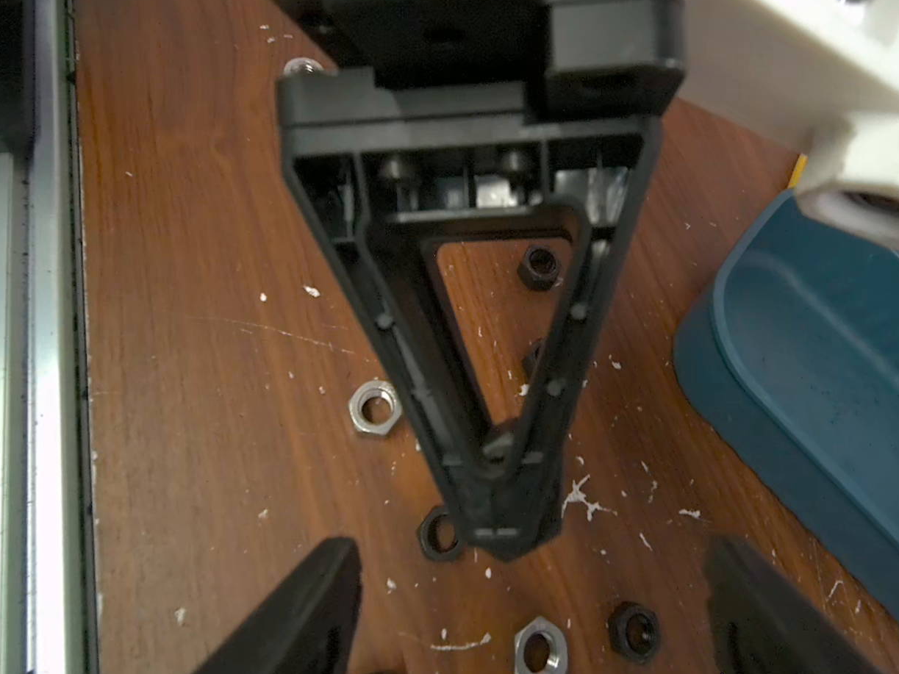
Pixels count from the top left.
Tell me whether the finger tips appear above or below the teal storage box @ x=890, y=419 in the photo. below
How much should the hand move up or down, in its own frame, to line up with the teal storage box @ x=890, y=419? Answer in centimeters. 13.9 centimeters down
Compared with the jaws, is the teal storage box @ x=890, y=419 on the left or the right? right
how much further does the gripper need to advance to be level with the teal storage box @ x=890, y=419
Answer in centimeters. 20.5 centimeters
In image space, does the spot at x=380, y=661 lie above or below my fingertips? below
